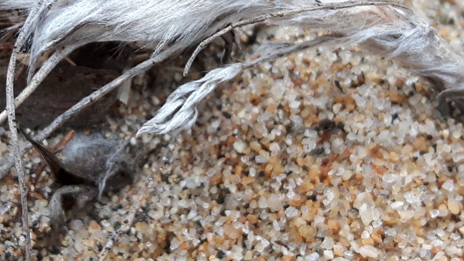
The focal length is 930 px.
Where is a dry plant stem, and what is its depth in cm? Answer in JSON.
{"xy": [288, 13], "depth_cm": 10.4}
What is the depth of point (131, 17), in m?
0.108
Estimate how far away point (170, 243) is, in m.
0.112
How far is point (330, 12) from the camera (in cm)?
10.6
